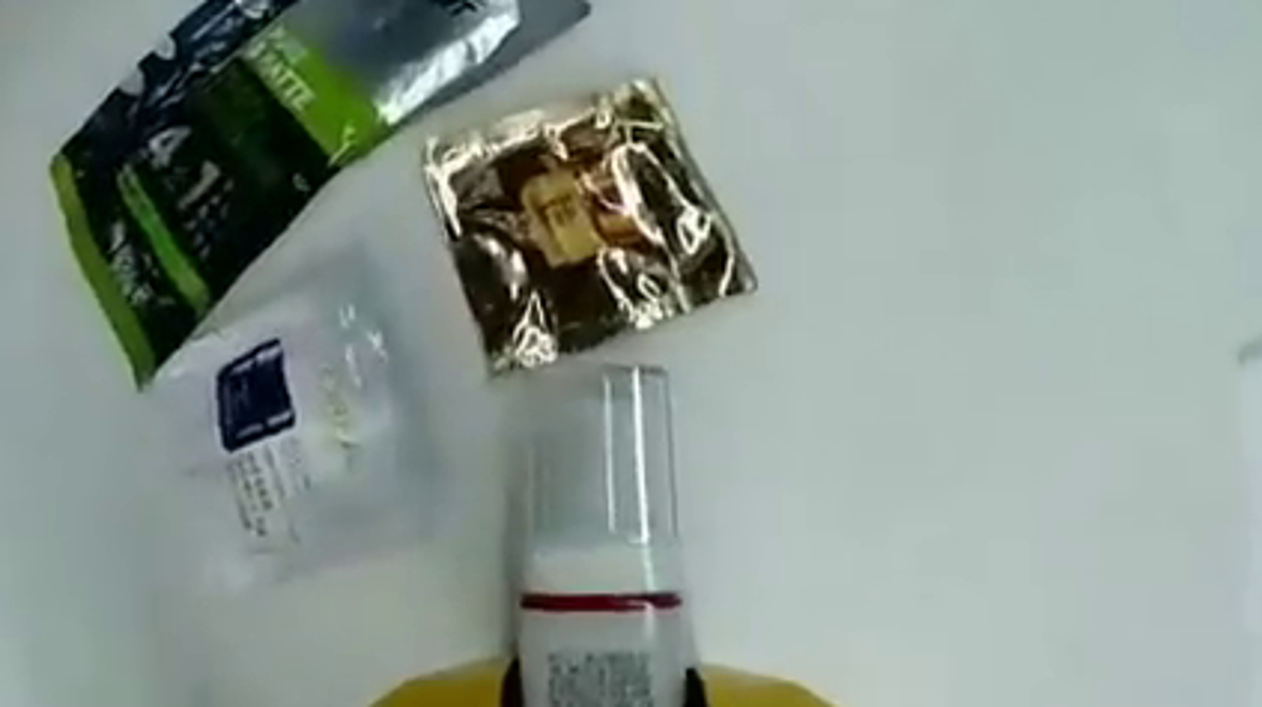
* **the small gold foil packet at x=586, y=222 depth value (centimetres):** 14.1
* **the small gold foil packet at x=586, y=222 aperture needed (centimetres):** 6.1
